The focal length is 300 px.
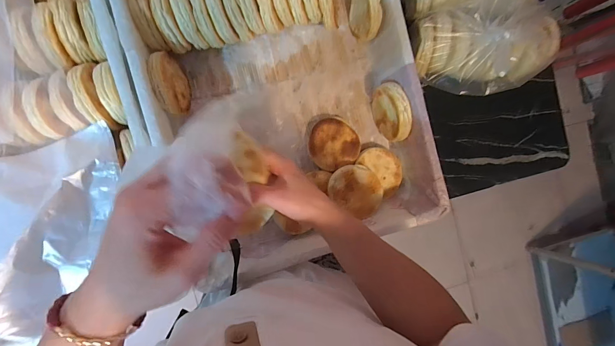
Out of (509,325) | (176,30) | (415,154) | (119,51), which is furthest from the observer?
(509,325)

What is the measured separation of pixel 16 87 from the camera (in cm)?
39.8

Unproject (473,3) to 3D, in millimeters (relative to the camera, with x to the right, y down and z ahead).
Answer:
(286, -293, 513)

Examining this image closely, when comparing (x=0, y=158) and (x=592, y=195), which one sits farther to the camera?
(x=592, y=195)

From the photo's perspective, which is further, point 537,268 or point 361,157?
point 537,268

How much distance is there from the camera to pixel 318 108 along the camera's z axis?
559mm

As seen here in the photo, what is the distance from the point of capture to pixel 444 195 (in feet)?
1.559

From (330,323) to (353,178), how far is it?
27.9cm

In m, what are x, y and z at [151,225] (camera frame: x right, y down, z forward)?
(-0.087, 0.030, 0.166)

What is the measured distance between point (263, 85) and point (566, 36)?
1.059 m

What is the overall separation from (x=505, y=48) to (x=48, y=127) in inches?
28.56

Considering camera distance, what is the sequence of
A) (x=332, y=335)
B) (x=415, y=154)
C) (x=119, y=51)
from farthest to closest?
1. (x=415, y=154)
2. (x=119, y=51)
3. (x=332, y=335)

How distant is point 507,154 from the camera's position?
0.648 m

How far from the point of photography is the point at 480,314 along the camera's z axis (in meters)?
1.419

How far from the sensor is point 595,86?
1.423m

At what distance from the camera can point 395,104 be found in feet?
1.591

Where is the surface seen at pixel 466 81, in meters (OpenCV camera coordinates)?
(0.285, -0.164, 0.533)

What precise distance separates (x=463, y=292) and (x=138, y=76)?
162.6 centimetres

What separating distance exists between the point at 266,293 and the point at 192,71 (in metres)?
0.389

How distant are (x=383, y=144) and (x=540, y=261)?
54.83 inches

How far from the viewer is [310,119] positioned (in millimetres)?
558

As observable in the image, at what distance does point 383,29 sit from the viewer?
1.662 feet

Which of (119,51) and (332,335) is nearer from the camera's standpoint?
(332,335)
